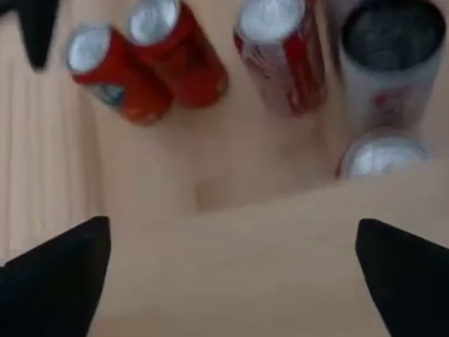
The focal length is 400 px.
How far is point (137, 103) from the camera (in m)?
0.40
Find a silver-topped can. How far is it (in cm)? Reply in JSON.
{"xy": [387, 152], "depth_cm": 23.7}
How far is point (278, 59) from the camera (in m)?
0.30
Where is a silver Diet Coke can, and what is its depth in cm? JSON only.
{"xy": [392, 33], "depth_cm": 21.5}
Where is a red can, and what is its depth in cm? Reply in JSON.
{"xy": [105, 67], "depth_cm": 34.7}
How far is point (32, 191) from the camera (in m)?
0.50
